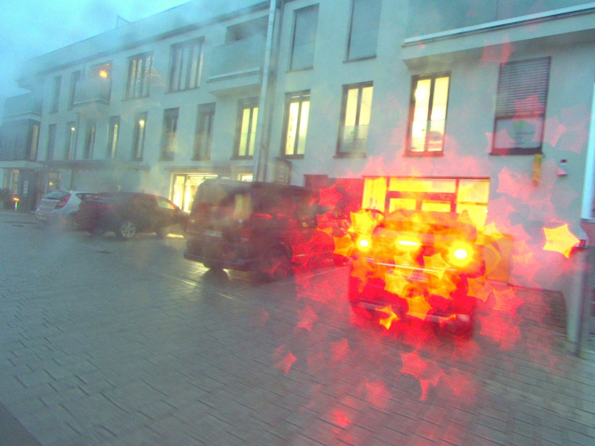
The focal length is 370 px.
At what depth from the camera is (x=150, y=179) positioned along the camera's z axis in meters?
18.9

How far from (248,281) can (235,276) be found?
0.38 m

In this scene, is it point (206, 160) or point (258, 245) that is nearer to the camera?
point (258, 245)

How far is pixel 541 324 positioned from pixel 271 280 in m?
4.83

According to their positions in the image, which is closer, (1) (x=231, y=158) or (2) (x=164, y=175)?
(1) (x=231, y=158)

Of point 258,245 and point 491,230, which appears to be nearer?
point 258,245

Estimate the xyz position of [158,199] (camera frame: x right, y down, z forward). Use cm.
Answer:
(-661, -110, 1811)

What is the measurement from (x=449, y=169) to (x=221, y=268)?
709cm

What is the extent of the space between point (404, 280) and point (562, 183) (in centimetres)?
682

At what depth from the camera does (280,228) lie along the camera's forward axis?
7.50 m

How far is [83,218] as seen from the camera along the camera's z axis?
11.9m

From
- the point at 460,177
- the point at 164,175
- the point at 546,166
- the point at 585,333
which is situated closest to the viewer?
the point at 585,333

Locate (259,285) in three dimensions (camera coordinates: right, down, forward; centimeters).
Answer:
(-75, 120, 724)

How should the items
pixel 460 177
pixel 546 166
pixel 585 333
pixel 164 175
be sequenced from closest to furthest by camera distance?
pixel 585 333 < pixel 546 166 < pixel 460 177 < pixel 164 175

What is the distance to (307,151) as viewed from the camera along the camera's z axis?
13360mm

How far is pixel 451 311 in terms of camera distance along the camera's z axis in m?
4.53

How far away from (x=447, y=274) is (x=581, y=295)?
2.54 meters

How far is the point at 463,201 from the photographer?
10482 mm

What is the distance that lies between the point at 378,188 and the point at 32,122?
25522mm

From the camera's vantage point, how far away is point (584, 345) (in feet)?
15.1

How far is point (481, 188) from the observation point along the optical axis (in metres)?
10.2

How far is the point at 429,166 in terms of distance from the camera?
35.3 feet

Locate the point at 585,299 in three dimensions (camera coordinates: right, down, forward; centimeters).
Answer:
(432, 110, 522)
